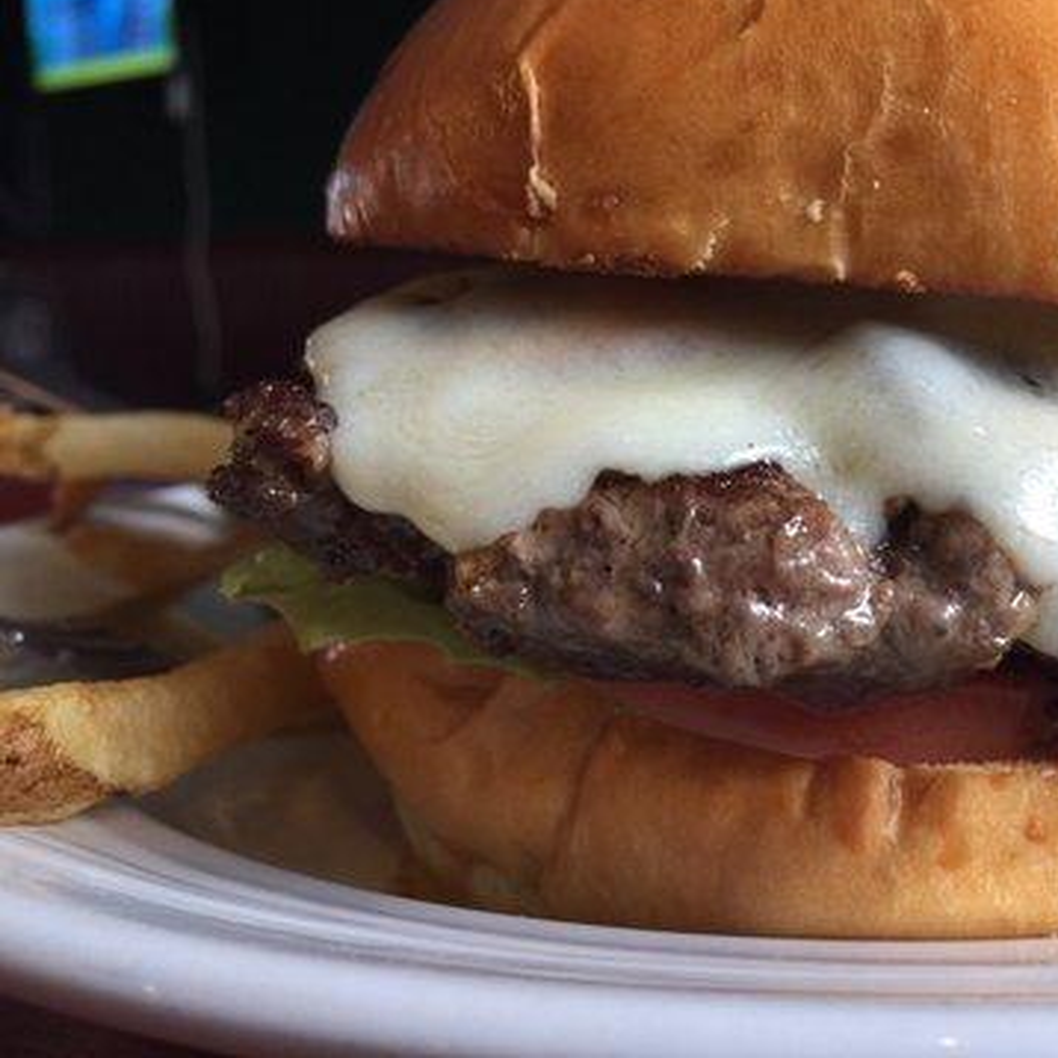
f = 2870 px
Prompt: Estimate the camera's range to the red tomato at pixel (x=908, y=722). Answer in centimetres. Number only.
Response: 27.2

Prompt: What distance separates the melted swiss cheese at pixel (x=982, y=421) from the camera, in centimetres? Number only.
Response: 26.5

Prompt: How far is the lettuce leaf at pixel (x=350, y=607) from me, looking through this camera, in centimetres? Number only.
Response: 29.2

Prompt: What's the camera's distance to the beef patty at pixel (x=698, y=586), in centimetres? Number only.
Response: 25.6

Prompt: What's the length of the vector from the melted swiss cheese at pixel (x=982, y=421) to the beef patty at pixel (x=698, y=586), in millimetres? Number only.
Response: 31

